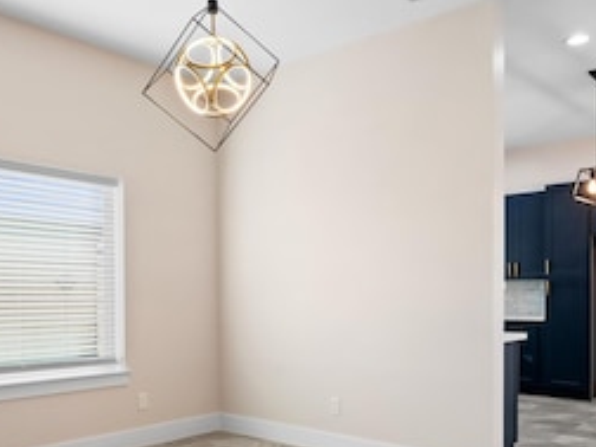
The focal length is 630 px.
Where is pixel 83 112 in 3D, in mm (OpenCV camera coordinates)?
(-1567, -785, 4674)

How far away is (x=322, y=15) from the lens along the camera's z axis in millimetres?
4365

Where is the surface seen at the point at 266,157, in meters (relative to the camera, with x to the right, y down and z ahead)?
(-0.27, -0.52, 5.31)

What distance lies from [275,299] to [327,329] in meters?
0.58

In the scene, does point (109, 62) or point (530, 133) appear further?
point (530, 133)

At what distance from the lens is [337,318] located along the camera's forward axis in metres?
4.74

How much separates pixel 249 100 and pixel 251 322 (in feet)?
6.11

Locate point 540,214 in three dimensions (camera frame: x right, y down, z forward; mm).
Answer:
(2872, -71, 7574)

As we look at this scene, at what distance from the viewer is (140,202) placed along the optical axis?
16.4 ft

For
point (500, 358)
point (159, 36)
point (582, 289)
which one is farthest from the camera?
point (582, 289)

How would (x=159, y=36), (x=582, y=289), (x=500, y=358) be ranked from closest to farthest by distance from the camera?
(x=500, y=358) < (x=159, y=36) < (x=582, y=289)

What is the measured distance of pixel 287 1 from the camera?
4161 mm

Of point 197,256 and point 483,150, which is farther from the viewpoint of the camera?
point 197,256

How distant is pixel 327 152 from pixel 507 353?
6.54 ft

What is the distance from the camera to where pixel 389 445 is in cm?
431

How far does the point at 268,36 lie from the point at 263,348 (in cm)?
243

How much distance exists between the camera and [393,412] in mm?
4332

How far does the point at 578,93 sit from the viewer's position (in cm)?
603

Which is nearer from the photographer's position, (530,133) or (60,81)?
(60,81)

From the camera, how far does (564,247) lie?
731 cm

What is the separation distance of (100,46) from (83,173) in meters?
0.96

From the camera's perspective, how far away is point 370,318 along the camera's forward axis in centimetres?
456

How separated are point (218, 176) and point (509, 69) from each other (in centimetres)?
260
